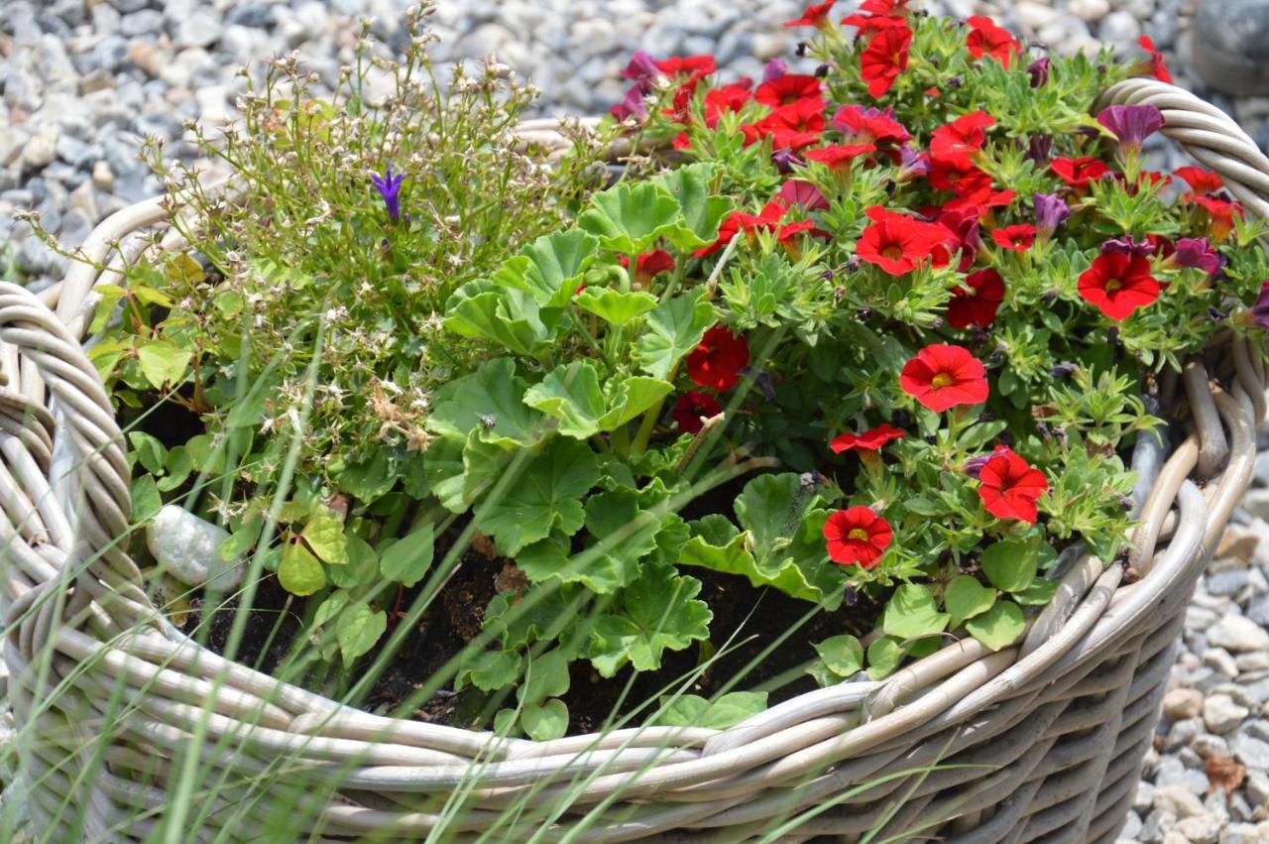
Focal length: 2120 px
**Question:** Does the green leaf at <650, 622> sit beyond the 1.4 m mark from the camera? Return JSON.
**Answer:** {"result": false}

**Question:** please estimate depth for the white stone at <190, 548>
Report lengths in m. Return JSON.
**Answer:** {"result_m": 0.729}

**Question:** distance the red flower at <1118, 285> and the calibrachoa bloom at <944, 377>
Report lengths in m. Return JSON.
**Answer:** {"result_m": 0.081}

